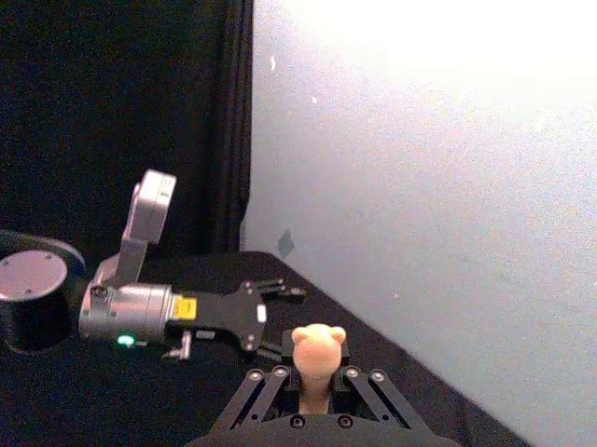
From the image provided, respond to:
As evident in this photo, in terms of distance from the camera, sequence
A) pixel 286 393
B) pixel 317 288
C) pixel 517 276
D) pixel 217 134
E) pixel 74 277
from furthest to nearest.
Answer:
1. pixel 217 134
2. pixel 317 288
3. pixel 517 276
4. pixel 74 277
5. pixel 286 393

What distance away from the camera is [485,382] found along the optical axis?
0.479 m

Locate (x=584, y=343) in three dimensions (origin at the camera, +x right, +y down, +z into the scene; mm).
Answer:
(305, 126, 385)

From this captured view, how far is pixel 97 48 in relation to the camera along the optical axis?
2.666 feet

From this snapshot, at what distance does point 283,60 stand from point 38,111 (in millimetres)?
549

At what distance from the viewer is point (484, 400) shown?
18.92 inches

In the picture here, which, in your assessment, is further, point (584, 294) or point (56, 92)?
point (56, 92)

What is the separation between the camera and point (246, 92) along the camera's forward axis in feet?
3.113

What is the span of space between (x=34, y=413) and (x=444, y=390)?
0.497 m

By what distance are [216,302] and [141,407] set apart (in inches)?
6.44

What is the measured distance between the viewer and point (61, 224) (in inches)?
34.68

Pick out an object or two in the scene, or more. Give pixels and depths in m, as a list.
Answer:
- spoon (316, 355): 0.133 m

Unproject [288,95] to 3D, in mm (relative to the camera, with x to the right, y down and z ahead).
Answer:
(-16, -286, 816)

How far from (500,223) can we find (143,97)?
814 millimetres

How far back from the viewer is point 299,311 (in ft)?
2.195

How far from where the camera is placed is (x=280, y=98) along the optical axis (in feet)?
2.778

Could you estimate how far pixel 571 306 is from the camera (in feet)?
1.286
